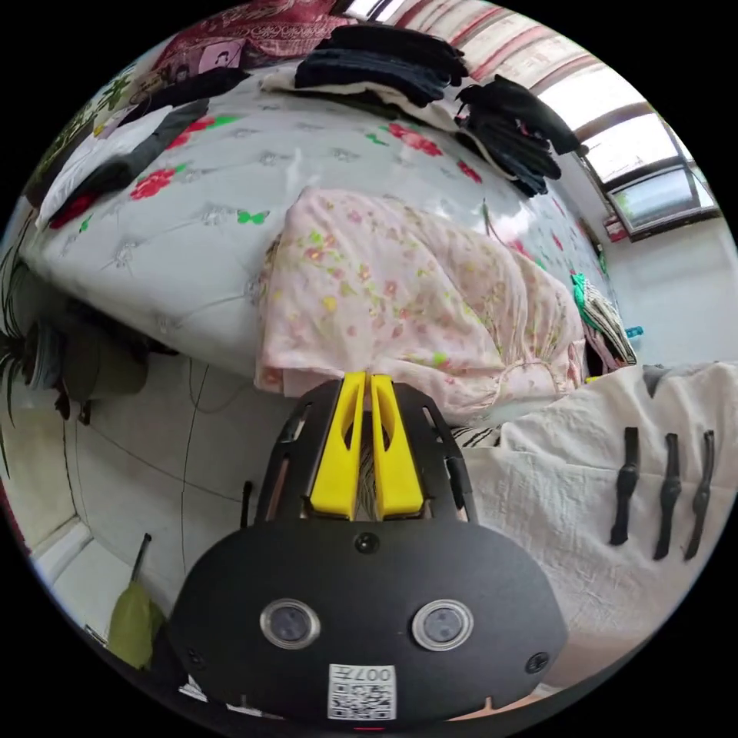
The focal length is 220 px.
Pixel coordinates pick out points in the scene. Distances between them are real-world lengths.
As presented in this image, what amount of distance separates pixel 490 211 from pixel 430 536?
0.601 m

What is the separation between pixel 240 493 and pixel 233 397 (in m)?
0.503

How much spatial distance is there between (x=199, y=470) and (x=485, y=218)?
149.8cm

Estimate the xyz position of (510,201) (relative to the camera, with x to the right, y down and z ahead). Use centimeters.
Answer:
(43.7, -54.0, 45.4)

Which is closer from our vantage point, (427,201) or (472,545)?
(472,545)

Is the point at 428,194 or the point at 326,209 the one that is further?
the point at 428,194

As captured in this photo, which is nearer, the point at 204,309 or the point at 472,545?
the point at 472,545

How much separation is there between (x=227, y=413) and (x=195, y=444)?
0.262 metres

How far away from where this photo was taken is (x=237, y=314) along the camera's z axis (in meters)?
0.185

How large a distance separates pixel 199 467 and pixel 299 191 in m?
1.250

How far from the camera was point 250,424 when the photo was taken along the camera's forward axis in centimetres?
96.9

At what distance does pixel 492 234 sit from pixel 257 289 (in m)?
0.454

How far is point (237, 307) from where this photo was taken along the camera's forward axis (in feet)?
0.606

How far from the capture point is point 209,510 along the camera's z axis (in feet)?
2.721

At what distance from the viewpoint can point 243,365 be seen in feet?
0.710

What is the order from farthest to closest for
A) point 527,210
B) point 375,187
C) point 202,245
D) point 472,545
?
point 527,210 > point 375,187 > point 202,245 > point 472,545

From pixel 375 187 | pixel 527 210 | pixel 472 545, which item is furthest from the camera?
pixel 527 210

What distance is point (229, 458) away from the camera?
0.914 meters

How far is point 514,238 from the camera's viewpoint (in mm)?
388

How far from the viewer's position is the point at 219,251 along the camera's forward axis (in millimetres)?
178

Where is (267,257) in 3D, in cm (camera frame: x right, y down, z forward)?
(-11.0, -12.6, 19.7)

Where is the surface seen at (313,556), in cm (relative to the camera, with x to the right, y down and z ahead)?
(-1.4, 4.6, 4.2)

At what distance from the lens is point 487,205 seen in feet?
1.235
